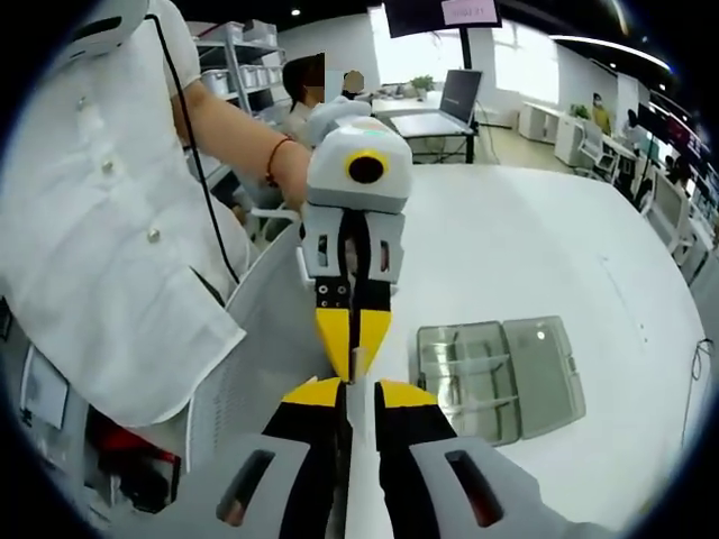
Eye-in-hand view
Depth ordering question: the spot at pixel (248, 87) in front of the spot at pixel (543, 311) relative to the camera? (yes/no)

no

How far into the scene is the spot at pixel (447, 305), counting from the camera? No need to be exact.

It's 360 mm away.

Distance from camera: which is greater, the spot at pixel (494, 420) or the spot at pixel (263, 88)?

The spot at pixel (263, 88) is the more distant one.

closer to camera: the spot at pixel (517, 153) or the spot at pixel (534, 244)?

Looks like the spot at pixel (534, 244).

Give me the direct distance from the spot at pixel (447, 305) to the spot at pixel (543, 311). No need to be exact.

About 177 mm apart.

